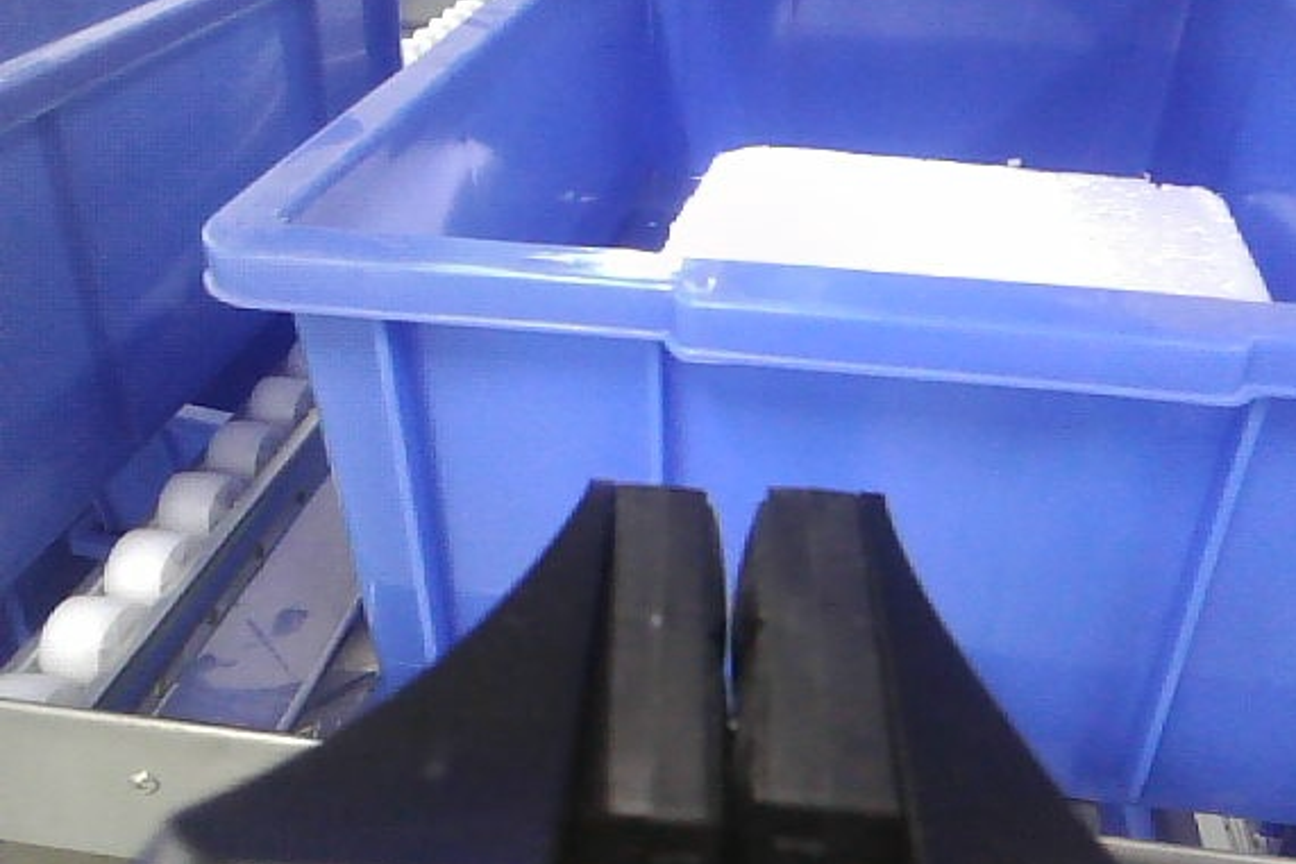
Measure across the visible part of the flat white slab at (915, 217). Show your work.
Actual span ≈ 24.0 cm
Endpoints: (687, 202), (1244, 240)
Apparent span = √((1244 - 687)² + (240 - 202)²) = 558 px
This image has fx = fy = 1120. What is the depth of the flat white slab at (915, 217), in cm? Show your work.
Depth = focal length · actual span / apparent span = 1120 · 24.0 / 558 = 48.2 cm
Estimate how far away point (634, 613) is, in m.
0.092
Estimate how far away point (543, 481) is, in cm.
29.3
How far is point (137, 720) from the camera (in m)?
0.317
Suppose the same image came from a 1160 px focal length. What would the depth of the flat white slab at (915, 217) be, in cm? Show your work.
Depth = focal length · actual span / apparent span = 1160 · 24.0 / 558 = 49.9 cm
